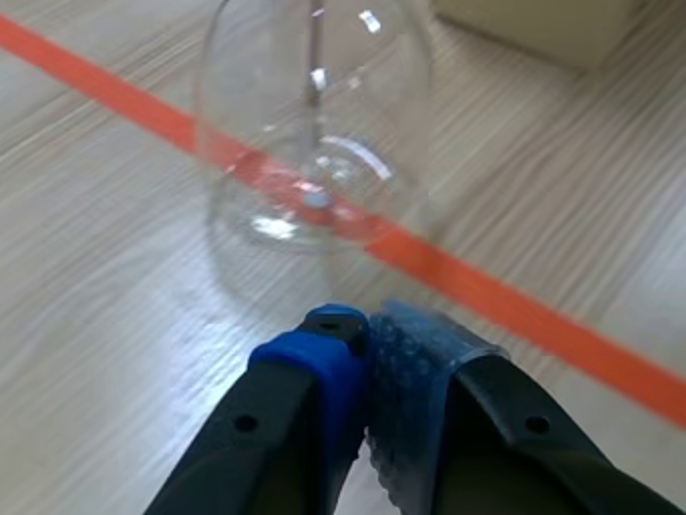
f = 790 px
Prompt: Say how far the electroscope at [318, 89] is from the spot at pixel [260, 226].
[A] 2.1 cm
[B] 3.7 cm
[C] 6.4 cm
Response: C

Prompt: How far is the electroscope at [318, 89] from where the picture was taken?
[A] 27.3 cm
[B] 47.0 cm
[C] 15.9 cm
Response: A

Prompt: Would you say the spot at pixel [141, 83] lies more than 20 cm from where the camera is?
[A] Yes
[B] No
Response: A

Prompt: What's nearer the camera in this picture, the spot at pixel [260, 226] or the spot at pixel [485, 489]?
[A] the spot at pixel [260, 226]
[B] the spot at pixel [485, 489]
Response: B

Prompt: Depth check: is the spot at pixel [497, 218] in front of the spot at pixel [17, 485] from the camera's point of view?
[A] No
[B] Yes
Response: A

Prompt: Depth estimate for the spot at pixel [242, 33], please.
[A] 41.5 cm
[B] 18.2 cm
[C] 12.1 cm
[D] 27.5 cm
Response: D

Prompt: Tell me how far into the scene the spot at pixel [210, 465] sits, measured from the camera.
[A] 8.2 cm
[B] 13.1 cm
Response: A

Prompt: Distance of the spot at pixel [485, 489] relative to the spot at pixel [17, 485]?
[A] 20.9 cm
[B] 61.1 cm
[C] 35.7 cm
Response: A

